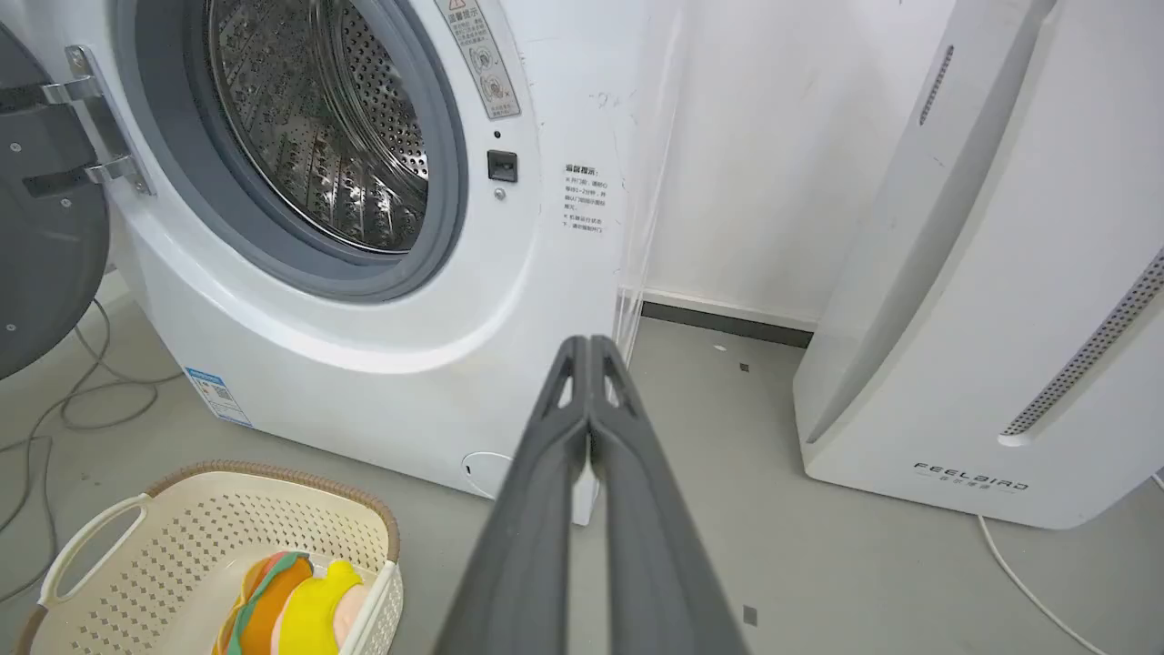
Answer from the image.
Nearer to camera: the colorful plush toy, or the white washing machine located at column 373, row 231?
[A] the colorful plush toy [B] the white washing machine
A

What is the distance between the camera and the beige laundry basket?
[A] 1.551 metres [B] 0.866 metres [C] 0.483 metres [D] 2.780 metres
C

